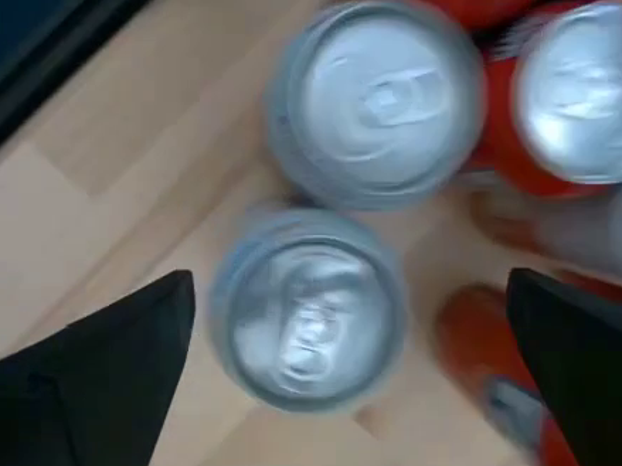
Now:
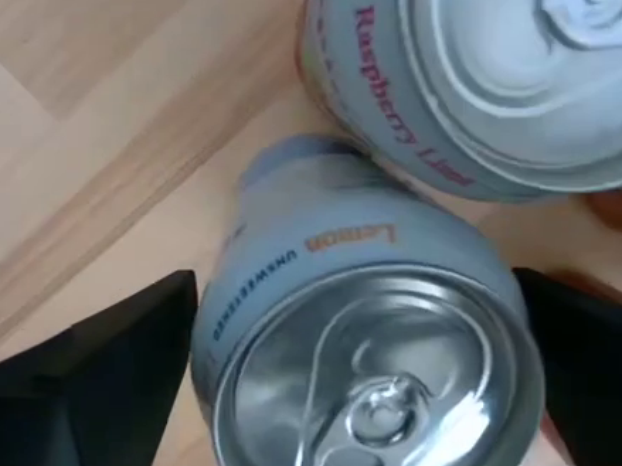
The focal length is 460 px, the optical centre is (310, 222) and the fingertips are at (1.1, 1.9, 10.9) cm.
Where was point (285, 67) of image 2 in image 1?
[254, 154]
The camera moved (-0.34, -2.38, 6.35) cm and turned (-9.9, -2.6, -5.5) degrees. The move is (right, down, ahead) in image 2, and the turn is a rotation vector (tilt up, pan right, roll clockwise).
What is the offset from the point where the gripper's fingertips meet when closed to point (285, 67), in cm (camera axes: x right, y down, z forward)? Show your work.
Same point in image 1: (254, 154)
Lens distortion: small
With the camera's turn undone = (254, 154) rotated by (9.9, 2.6, 5.5) degrees = (284, 66)
Shift in x = 284 - 285 = -1 px, too small to triangulate
Estimated depth: about 17.1 cm
Right of the camera = (x - centre x) * depth / focal length = (285 - 310) * 17.1 / 460 = -0.9 cm
Down from the camera = (y - centre y) * depth / focal length = (67 - 222) * 17.1 / 460 = -5.8 cm
Offset = (right, down, depth) - fingertips = (-0.9, -5.8, 17.1) - (1.1, 1.9, 10.9) = (-2.0, -7.7, 6.2) cm
Between the fingers? no
